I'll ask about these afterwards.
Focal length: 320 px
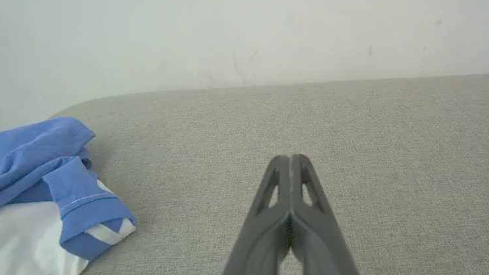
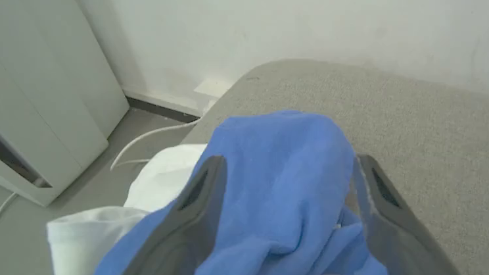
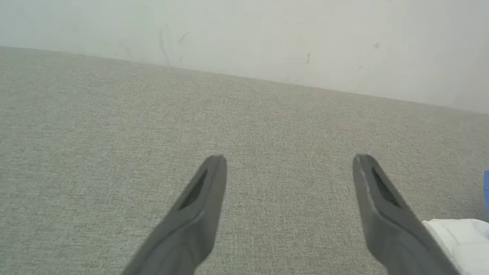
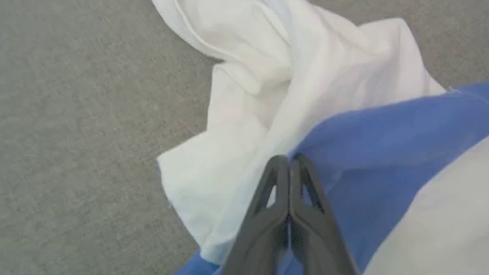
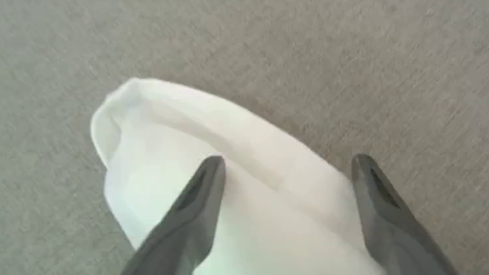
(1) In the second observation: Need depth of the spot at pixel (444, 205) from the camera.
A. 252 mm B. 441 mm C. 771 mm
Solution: A
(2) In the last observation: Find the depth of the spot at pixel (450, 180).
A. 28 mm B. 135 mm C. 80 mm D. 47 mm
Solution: B
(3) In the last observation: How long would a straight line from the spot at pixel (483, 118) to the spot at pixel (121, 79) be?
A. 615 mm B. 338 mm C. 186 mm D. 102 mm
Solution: C
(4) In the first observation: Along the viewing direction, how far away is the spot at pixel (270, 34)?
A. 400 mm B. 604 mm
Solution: B
